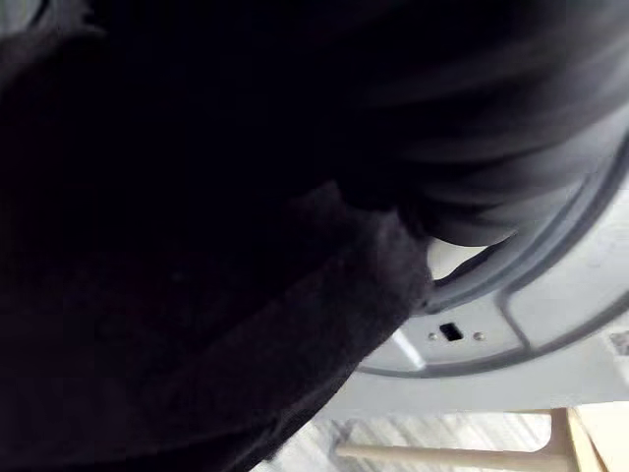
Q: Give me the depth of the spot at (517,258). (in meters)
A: ~0.218 m
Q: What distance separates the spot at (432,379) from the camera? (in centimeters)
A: ~33.2 cm
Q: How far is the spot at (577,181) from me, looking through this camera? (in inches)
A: ~4.0 in
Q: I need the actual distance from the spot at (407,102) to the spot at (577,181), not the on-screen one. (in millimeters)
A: ~74 mm
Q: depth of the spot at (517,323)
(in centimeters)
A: ~24.3 cm
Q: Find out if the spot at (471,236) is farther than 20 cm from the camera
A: no
